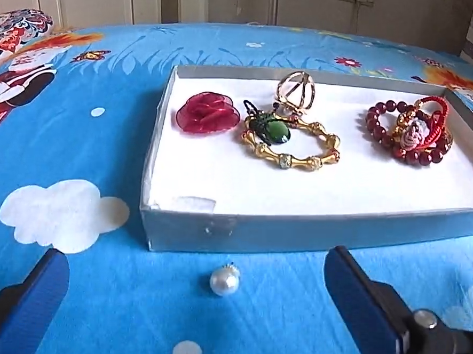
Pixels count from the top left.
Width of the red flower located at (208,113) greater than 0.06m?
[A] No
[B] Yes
A
